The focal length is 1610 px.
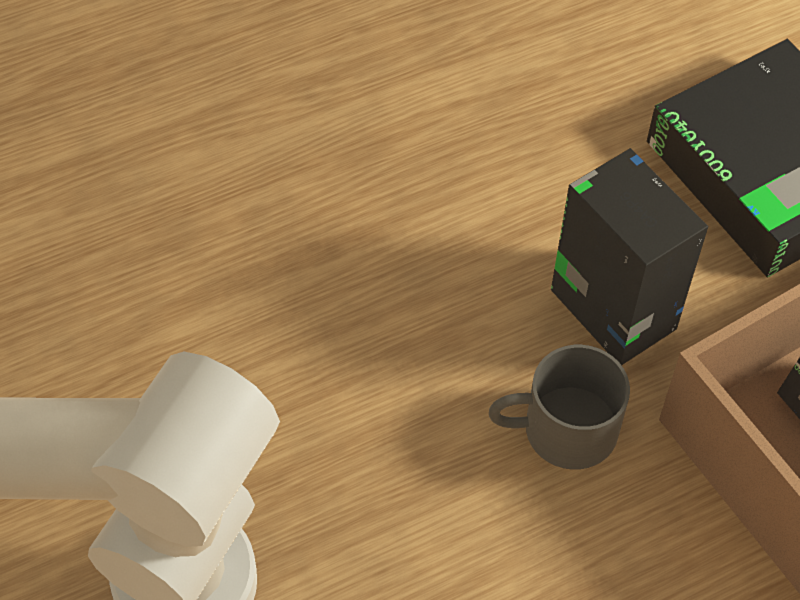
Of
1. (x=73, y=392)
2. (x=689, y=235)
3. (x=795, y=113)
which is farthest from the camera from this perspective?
(x=795, y=113)

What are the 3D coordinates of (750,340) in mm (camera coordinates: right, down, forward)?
(307, 35, 1410)

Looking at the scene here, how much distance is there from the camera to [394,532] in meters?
1.40

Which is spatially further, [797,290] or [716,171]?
[716,171]

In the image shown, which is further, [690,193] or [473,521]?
[690,193]

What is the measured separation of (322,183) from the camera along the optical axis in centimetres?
160.1

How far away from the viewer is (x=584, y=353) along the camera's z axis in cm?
142.3

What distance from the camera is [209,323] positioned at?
1.51m

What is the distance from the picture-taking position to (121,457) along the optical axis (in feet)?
3.54

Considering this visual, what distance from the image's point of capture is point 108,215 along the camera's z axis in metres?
1.58

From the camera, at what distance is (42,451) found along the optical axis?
110.5cm

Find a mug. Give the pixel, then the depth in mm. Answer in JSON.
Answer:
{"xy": [574, 400], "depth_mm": 1469}

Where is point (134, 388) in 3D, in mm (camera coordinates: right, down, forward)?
(-243, 81, 1474)

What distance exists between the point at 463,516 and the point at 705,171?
42.1 cm

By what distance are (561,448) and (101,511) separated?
0.41 meters

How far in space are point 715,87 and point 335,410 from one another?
50.3 cm

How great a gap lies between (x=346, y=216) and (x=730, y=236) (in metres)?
0.38

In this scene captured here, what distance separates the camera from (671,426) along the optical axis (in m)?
1.45
